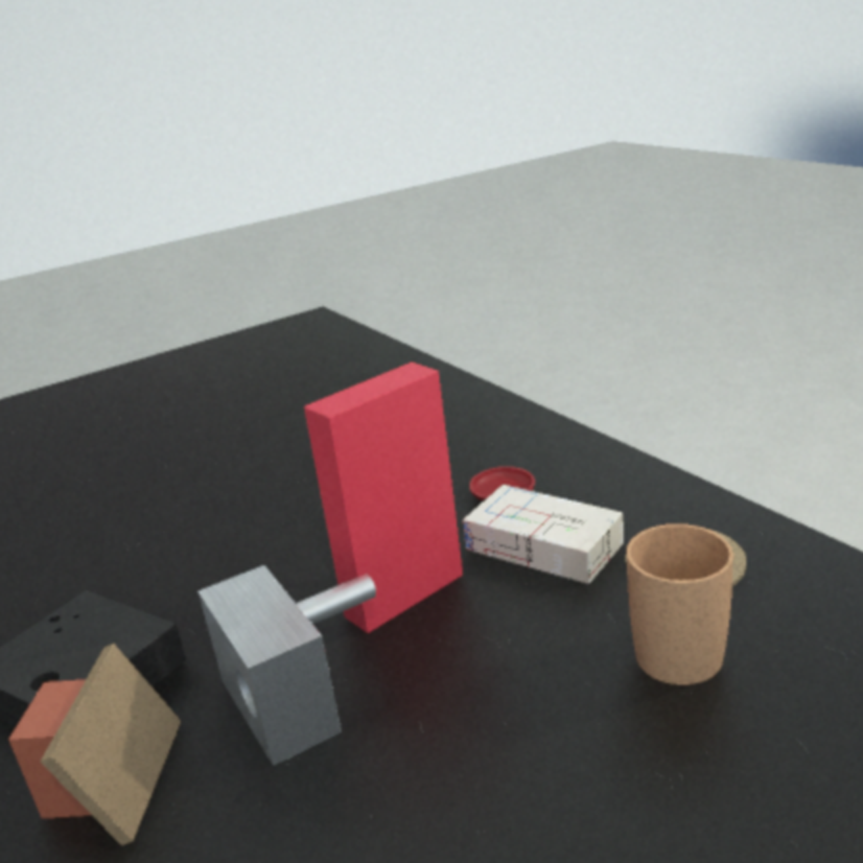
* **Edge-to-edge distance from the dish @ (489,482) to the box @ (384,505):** 10 cm
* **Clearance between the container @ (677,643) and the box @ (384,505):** 17 cm
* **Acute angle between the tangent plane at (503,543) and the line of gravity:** 0°
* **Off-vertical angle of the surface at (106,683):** 23°
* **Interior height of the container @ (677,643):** 9 cm
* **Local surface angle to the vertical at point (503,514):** 90°
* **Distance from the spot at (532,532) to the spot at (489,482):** 16 cm
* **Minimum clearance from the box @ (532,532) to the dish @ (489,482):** 1 cm
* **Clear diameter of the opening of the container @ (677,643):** 7 cm
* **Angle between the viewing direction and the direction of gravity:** 64°
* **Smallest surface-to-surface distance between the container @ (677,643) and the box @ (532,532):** 8 cm
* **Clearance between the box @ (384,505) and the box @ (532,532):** 3 cm
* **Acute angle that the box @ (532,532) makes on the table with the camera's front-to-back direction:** 51°
